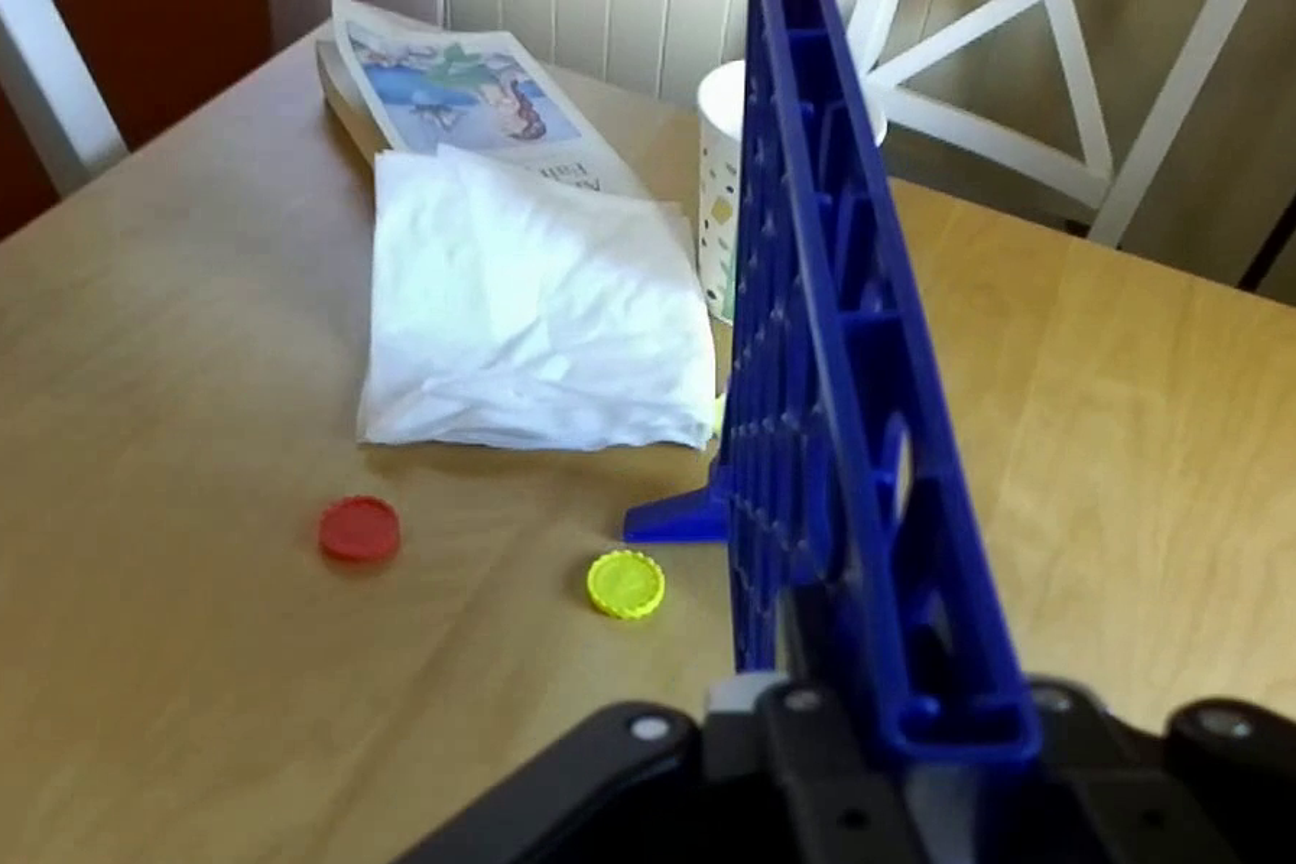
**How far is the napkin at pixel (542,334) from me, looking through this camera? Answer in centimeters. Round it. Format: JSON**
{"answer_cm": 53}

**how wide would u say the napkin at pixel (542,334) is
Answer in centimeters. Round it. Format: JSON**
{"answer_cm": 17}

